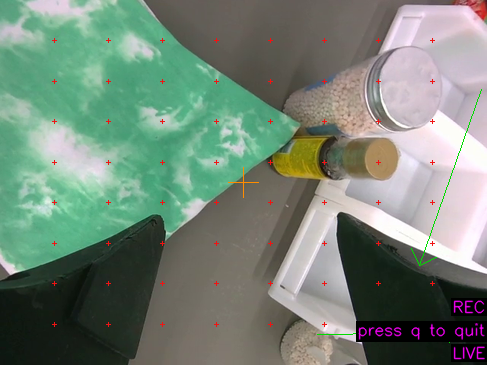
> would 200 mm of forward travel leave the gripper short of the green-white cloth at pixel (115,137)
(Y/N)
N
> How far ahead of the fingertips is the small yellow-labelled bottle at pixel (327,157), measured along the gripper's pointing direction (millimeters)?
82 mm
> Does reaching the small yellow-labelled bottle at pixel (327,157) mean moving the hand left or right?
right
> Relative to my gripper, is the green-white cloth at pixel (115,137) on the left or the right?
left
